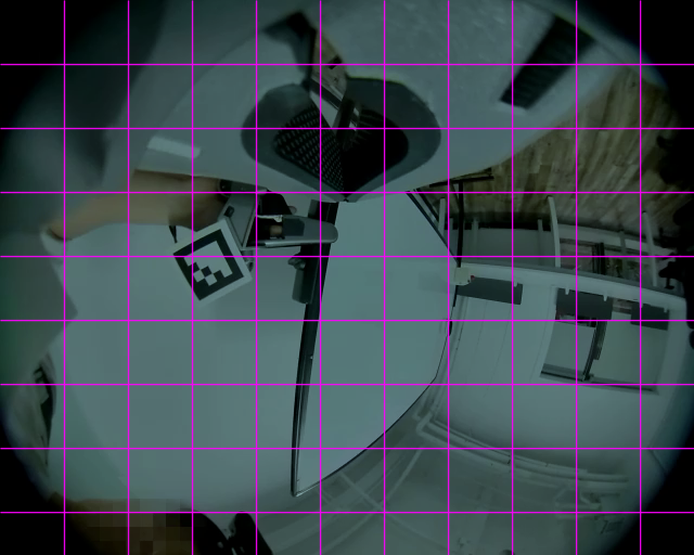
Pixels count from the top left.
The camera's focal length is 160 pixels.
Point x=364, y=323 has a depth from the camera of 12.9 inches.
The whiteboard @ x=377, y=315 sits 14.2 inches from the camera.
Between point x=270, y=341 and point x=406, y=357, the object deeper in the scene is point x=270, y=341.
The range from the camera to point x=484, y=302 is 65.7 inches.
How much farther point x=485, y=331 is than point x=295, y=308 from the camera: 34.1 inches.
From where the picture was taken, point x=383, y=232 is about 13.5 inches away.
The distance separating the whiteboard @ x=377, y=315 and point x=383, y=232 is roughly 7.3 inches.
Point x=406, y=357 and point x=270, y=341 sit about 22.7 inches from each other.
